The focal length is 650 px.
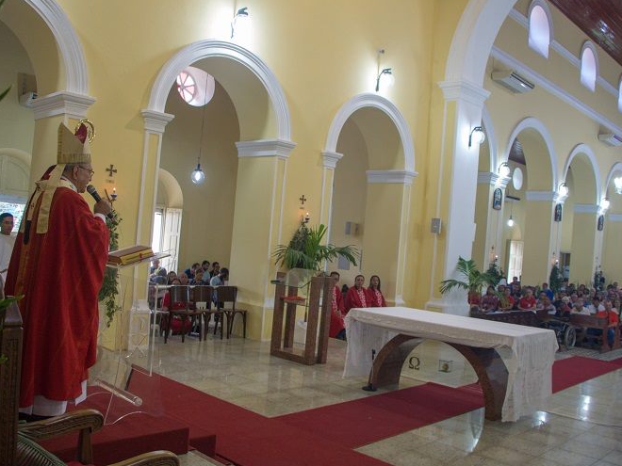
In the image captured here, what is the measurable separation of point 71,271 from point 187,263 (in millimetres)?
12309

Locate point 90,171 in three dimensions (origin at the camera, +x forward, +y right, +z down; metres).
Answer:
(4.31, -1.47, -0.41)

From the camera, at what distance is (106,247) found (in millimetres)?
4090

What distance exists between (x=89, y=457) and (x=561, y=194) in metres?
16.8

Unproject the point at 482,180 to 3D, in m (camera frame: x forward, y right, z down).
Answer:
(15.59, 4.14, -1.28)

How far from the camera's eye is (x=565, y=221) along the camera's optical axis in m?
28.3

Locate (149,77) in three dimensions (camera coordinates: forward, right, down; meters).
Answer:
(8.27, -2.07, -1.99)

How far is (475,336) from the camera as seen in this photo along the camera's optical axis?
6361 mm

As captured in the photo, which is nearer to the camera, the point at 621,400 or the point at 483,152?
the point at 621,400

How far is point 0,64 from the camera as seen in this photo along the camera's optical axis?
11700 mm

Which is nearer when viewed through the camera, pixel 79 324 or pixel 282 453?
pixel 79 324

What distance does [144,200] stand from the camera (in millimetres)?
8272

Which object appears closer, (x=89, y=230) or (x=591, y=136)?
(x=89, y=230)

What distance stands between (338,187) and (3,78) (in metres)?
8.37

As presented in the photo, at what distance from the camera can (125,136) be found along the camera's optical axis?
26.4ft

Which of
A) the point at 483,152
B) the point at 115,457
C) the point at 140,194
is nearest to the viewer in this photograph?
the point at 115,457

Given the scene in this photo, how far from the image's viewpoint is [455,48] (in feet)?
40.7

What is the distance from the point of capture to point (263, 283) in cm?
990

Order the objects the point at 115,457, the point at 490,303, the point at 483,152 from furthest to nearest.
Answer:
the point at 483,152 > the point at 490,303 > the point at 115,457

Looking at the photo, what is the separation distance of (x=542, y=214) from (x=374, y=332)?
38.5 ft

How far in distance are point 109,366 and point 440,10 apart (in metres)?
10.5

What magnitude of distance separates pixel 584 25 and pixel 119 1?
15314mm

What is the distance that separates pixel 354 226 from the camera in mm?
16685
